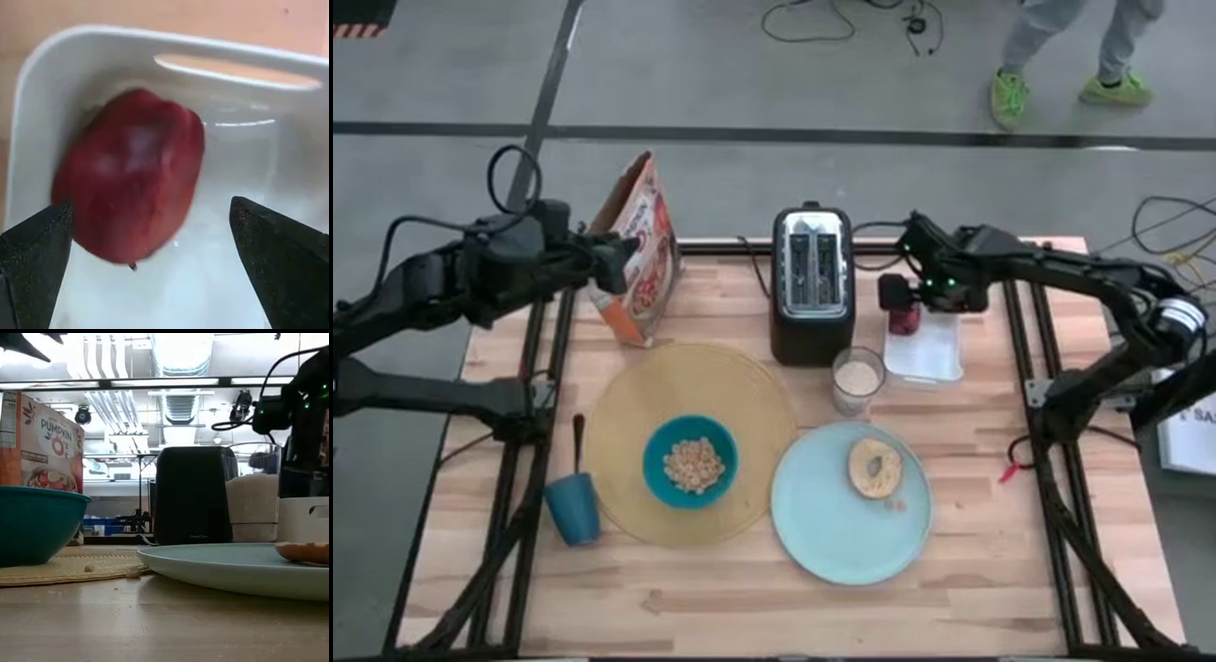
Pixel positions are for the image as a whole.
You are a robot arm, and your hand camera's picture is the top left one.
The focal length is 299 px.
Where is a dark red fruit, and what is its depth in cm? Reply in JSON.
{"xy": [132, 187], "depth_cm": 12.1}
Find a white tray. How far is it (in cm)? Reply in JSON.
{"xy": [315, 183], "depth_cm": 16.3}
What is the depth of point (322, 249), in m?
0.068
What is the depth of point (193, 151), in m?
0.139
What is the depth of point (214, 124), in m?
0.168
